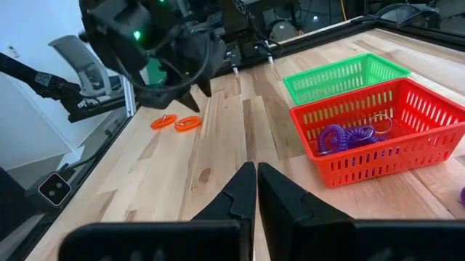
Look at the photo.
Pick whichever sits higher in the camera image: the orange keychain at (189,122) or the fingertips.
the orange keychain at (189,122)
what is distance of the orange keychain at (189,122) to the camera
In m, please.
0.513m
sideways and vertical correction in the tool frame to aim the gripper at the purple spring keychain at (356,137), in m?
right 0.135m, down 0.049m
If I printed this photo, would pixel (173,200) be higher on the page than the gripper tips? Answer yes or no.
no
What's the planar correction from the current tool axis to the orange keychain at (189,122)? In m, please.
left 0.108m, down 0.107m
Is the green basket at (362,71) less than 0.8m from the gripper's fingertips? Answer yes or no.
yes
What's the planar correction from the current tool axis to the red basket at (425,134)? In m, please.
right 0.169m, down 0.024m
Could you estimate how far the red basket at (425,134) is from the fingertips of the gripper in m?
0.203m
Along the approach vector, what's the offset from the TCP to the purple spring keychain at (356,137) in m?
0.164m
